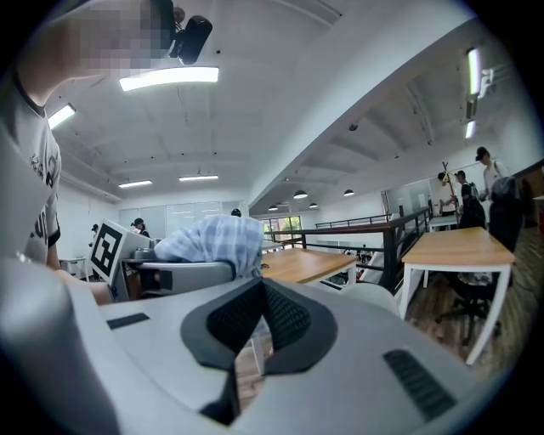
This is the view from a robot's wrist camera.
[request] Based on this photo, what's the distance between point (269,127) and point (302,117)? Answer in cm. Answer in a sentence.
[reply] The distance separating point (269,127) and point (302,117) is roughly 133 cm.
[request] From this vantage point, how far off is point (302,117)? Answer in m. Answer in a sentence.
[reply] The camera sees point (302,117) at a depth of 1.61 m.
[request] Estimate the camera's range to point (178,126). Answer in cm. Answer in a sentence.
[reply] Point (178,126) is at a depth of 230 cm.
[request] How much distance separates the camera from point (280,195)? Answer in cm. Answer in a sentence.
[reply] Point (280,195) is at a depth of 692 cm.
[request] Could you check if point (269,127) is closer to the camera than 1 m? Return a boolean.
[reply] false
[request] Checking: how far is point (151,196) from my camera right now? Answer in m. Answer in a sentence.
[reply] Seen from the camera, point (151,196) lies at a depth of 3.83 m.
